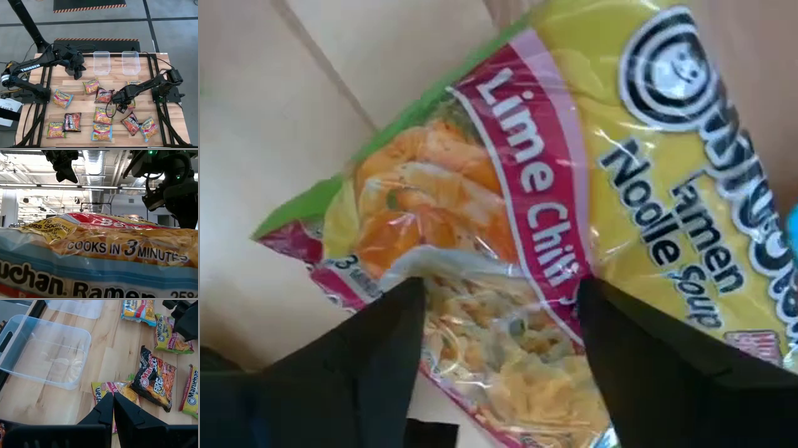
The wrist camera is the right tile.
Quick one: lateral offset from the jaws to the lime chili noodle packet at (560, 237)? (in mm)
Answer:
Around 10 mm right.
